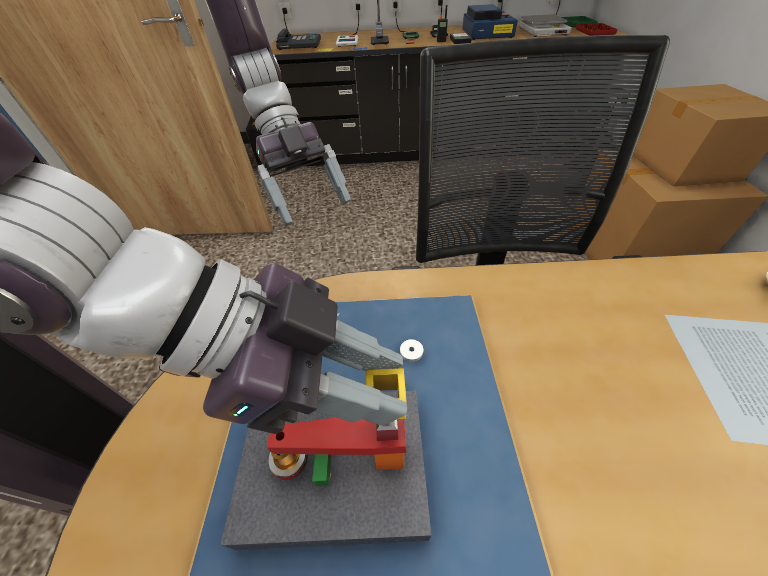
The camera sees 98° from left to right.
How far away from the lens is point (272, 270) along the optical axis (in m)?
0.224

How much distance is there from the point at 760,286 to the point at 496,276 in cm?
48.4

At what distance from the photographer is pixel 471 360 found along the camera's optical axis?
53.5 cm

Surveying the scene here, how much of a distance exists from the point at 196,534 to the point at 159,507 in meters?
0.064

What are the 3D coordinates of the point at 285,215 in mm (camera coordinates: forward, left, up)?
(523, 154, 113)

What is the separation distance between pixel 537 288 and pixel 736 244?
4.912ft

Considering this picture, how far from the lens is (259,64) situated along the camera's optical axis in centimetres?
49.7

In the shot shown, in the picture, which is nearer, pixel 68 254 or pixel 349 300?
pixel 68 254

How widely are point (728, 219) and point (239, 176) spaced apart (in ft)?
7.269

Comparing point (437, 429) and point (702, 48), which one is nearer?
point (437, 429)

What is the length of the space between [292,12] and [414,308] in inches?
102.50

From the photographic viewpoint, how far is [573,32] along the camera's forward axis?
2.058 metres

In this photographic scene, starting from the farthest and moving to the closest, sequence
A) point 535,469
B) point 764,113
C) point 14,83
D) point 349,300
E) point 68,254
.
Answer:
point 14,83 → point 764,113 → point 349,300 → point 535,469 → point 68,254

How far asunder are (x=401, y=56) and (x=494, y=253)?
1.681 metres

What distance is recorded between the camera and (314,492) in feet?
1.239

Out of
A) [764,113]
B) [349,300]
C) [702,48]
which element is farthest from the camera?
[702,48]

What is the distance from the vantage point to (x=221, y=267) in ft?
0.613

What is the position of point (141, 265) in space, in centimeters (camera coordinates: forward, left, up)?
(16.7, 12.1, 1.1)

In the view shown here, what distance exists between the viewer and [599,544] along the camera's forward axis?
1.244 ft

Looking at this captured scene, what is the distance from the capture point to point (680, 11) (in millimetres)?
1670

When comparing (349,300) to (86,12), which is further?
(86,12)

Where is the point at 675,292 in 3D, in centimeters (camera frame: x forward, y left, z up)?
(62.6, -54.6, -0.8)

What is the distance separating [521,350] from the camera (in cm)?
55.4
